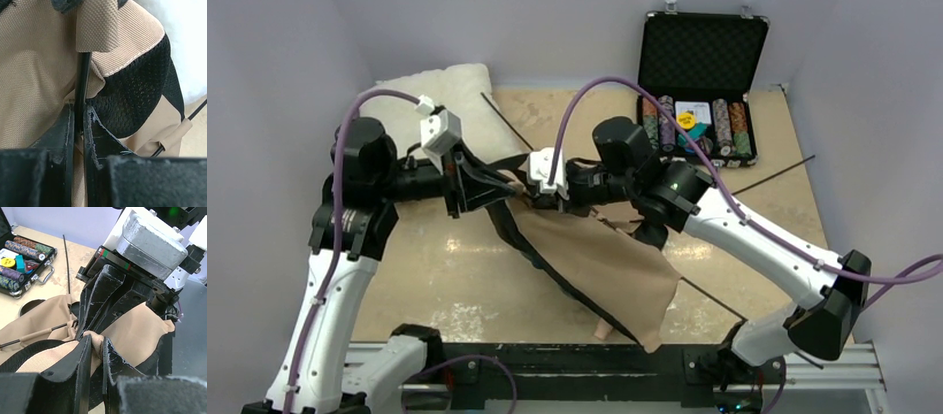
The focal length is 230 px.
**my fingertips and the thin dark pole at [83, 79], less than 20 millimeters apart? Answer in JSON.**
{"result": false}

